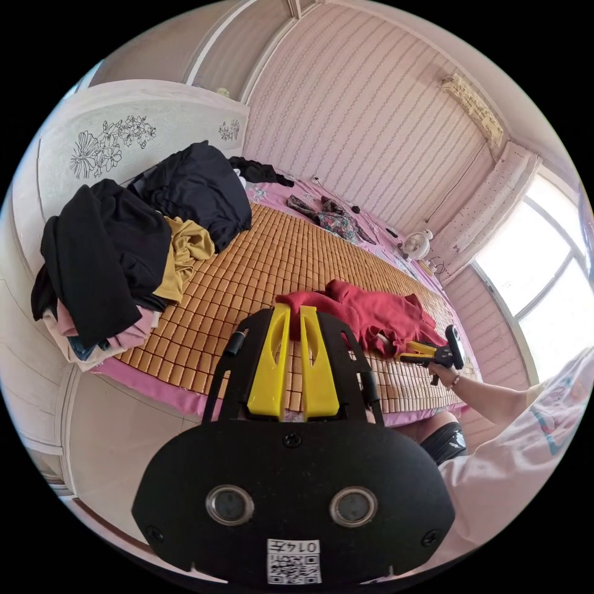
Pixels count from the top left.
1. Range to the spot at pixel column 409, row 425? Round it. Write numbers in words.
Fifty-two centimetres
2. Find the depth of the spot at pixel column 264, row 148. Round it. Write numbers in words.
One hundred forty-six centimetres
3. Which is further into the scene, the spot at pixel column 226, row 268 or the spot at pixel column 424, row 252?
The spot at pixel column 424, row 252
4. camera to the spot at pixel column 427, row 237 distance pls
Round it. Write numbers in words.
One hundred twenty-five centimetres
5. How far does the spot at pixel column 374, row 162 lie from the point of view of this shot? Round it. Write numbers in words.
One hundred forty-nine centimetres
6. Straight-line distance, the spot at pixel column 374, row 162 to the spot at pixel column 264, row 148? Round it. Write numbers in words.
One hundred twenty-five centimetres
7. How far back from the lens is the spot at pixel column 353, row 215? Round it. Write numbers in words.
One hundred fifty-one centimetres
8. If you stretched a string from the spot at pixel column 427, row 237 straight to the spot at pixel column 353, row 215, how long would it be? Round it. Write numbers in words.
Seventy-three centimetres
